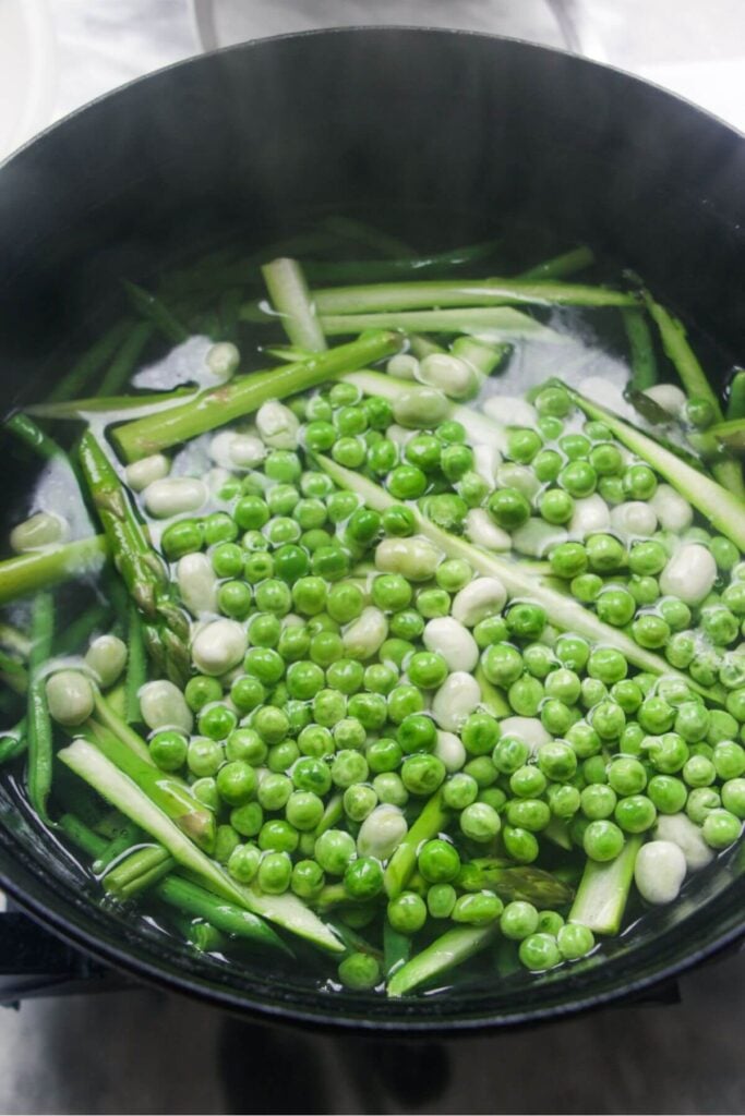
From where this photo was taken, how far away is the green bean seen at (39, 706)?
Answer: 38.4 cm.
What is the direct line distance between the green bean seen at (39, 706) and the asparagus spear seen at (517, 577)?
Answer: 12.3 cm.
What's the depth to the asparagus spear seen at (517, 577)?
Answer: 39.5 cm.
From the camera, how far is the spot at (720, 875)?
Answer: 36.9 cm.
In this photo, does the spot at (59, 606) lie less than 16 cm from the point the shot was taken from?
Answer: No.
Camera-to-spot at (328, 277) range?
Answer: 44.7 cm.
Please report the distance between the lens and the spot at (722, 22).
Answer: 50.6 cm.
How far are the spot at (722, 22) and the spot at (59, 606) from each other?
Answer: 28.9 cm.
